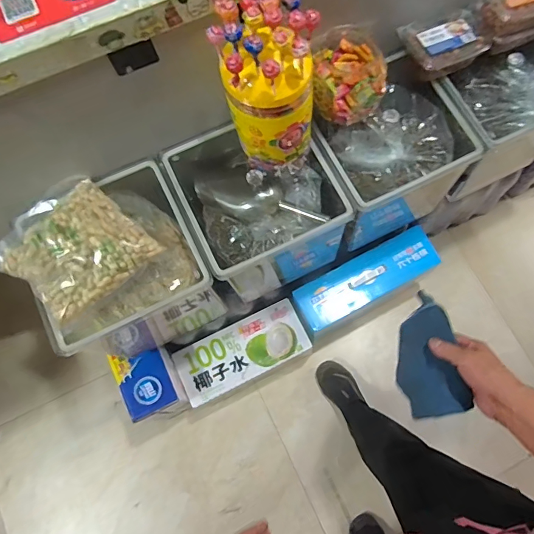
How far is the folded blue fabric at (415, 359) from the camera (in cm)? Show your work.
Edges: (418, 291), (456, 414)
Real size ≈ 17.8 cm
Size in pixels = √((456 − 418)² + (414 − 291)²) = 129 px
Focal length ≈ 430 px
Distance = focal length × real size ÷ size in pixels = 430 × 17.8 ÷ 129 = 59.3 cm
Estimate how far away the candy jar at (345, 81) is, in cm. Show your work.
Edges: (350, 24), (350, 124)
Real size ≈ 18.8 cm
Size in pixels = 124 − 24 = 100 px
Distance = focal length × real size ÷ size in pixels = 430 × 18.8 ÷ 100 = 80.8 cm
